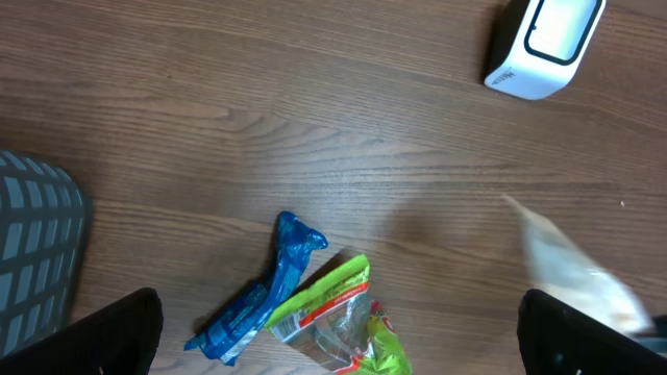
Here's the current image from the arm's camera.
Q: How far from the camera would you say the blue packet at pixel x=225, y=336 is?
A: I'd say 34.3 centimetres.
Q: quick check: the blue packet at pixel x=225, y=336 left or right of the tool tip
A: Confirmed: left.
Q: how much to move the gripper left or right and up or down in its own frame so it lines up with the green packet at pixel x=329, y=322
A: It's 0.5 centimetres to the left and 20.3 centimetres down in the gripper's frame.
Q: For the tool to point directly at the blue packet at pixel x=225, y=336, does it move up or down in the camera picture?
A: Direction: down.
